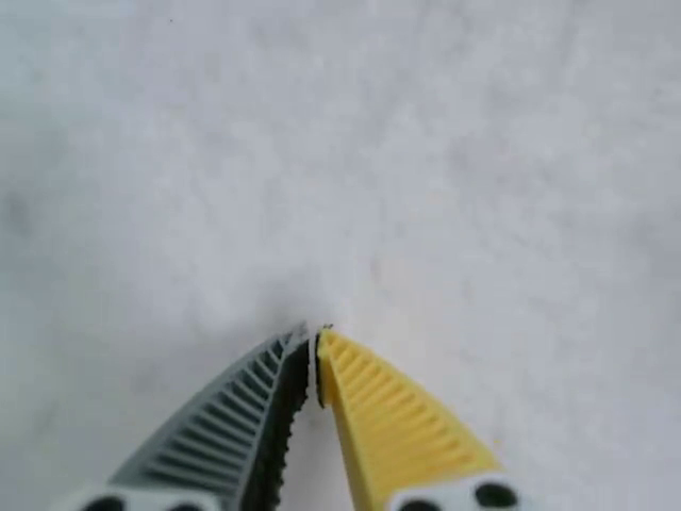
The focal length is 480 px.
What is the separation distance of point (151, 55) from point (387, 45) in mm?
69

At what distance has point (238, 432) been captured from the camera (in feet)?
0.299

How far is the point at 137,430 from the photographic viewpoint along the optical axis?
13.7 centimetres

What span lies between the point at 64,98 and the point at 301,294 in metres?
0.092

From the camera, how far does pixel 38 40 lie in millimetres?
145

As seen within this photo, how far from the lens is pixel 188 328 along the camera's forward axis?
0.137 meters

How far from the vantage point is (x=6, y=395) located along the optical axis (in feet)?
0.460

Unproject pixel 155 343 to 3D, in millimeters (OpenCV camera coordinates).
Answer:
(-53, 25, 138)

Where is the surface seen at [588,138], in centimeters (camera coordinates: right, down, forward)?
(6.8, -3.2, 13.2)

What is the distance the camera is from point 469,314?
0.132 m

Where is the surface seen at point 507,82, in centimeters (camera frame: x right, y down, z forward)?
(4.6, -4.9, 13.4)

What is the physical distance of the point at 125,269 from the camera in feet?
0.458

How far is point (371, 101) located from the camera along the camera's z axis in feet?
0.449

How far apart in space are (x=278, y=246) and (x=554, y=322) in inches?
3.10

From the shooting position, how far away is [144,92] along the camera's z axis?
5.59 inches

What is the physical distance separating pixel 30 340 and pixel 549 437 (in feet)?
0.487

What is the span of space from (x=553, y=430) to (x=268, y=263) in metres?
0.089

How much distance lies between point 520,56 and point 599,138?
3.1 centimetres
